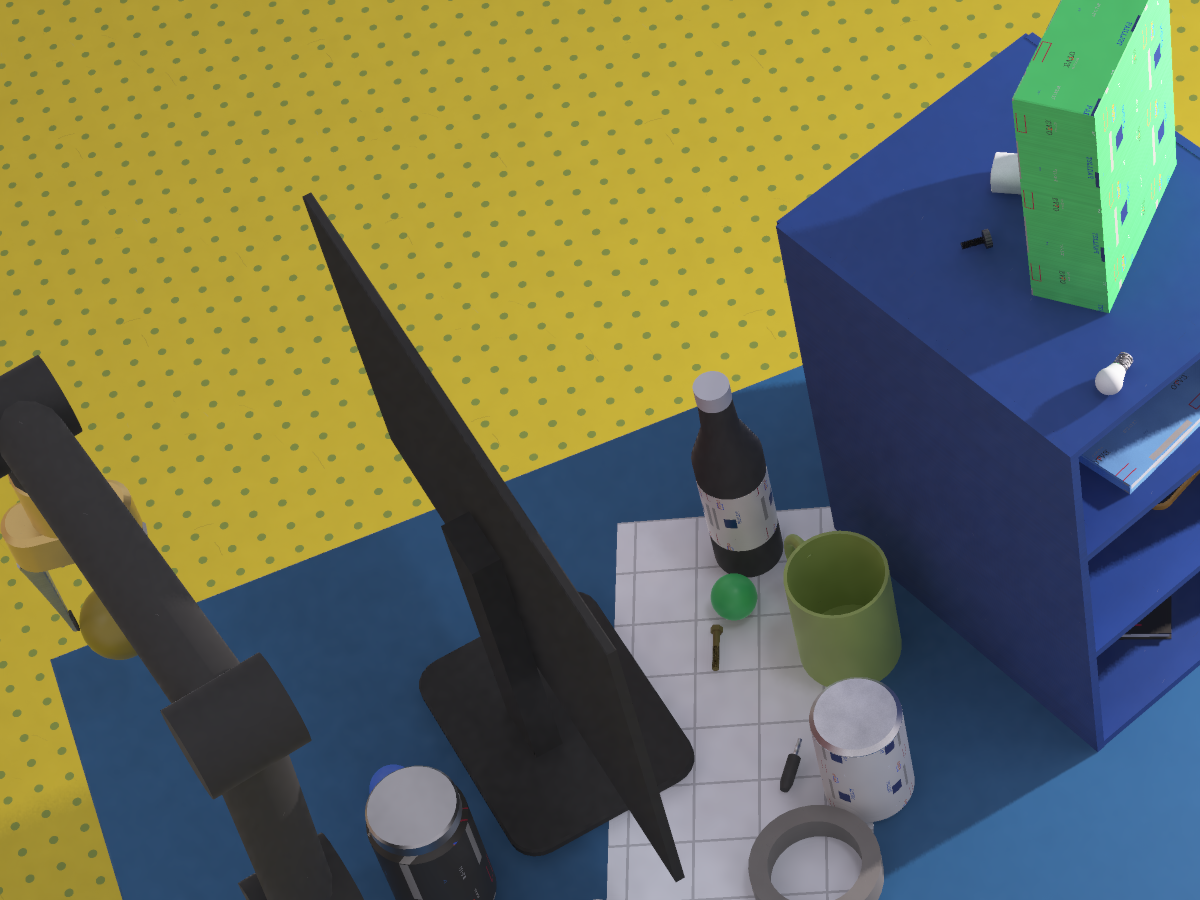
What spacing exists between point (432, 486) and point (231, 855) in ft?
1.155

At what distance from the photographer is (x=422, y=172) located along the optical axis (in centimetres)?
438.9

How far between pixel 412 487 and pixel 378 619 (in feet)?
4.046

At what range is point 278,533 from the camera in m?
4.062

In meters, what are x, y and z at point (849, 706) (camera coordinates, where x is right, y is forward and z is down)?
(0.197, 2.576, 0.202)

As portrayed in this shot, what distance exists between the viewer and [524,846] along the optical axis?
266.7cm

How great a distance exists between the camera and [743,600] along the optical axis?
274.9 cm

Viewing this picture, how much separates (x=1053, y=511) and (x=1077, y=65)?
34.6 centimetres

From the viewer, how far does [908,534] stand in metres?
2.681

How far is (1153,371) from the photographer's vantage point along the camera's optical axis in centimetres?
235.8

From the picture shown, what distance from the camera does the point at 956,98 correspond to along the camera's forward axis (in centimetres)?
254.9

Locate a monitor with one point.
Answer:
(516, 624)

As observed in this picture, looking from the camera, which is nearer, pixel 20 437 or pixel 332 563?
pixel 20 437

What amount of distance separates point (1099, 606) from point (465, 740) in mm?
549

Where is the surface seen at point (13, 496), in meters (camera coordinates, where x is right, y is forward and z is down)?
(-0.749, 4.171, 0.059)

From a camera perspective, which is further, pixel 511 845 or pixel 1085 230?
pixel 511 845

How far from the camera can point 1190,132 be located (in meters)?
4.201

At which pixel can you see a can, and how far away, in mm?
(862, 748), 2551 mm

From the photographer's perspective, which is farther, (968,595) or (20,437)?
(968,595)
